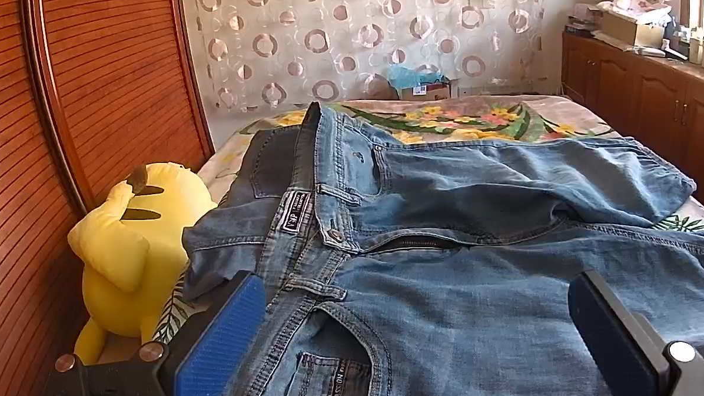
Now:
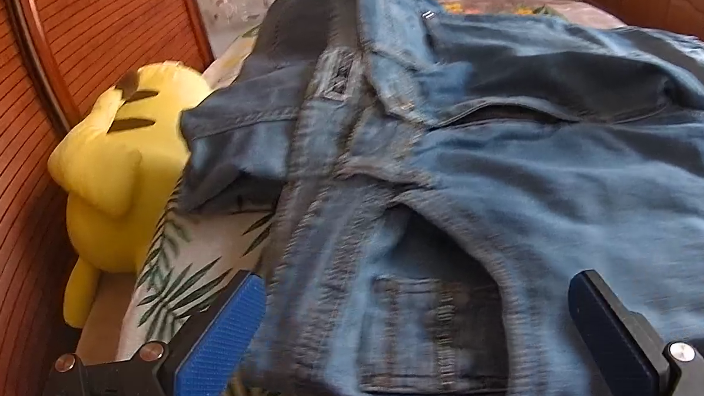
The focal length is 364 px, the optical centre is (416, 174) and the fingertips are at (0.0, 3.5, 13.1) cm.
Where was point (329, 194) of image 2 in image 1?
[277, 300]
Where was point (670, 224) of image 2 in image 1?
[529, 327]
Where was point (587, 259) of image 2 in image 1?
[439, 352]
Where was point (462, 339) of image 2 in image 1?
[349, 395]
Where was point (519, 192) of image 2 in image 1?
[404, 304]
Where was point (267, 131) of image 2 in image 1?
[243, 251]
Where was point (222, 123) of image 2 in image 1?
[213, 242]
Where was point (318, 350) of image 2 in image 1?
[260, 390]
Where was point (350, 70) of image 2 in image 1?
[301, 209]
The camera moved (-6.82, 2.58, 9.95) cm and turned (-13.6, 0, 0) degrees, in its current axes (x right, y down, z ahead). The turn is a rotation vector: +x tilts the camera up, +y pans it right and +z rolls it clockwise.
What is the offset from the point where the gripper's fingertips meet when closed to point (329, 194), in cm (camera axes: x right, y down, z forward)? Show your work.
Same point in image 1: (277, 300)
Lens distortion: too large to triangulate
Estimated depth: about 19.6 cm
Right of the camera = (x - centre x) * depth / focal length = (329 - 416) * 19.6 / 364 = -4.7 cm
Down from the camera = (y - centre y) * depth / focal length = (194 - 174) * 19.6 / 364 = 1.1 cm
From the fingertips = (right, down, depth) - fingertips = (-4.7, 1.1, 19.6) - (0.0, 3.5, 13.1) = (-4.7, -2.4, 6.5) cm
Between the fingers? no
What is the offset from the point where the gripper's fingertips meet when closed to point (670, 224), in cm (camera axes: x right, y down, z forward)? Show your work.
Same point in image 1: (529, 327)
Lens distortion: too large to triangulate
Estimated depth: about 18.0 cm
Right of the camera: about 15.4 cm
Down from the camera: about 3.0 cm
From the fingertips = (right, down, depth) - fingertips = (15.4, 3.0, 18.0) - (0.0, 3.5, 13.1) = (15.4, -0.5, 4.9) cm
Between the fingers? no
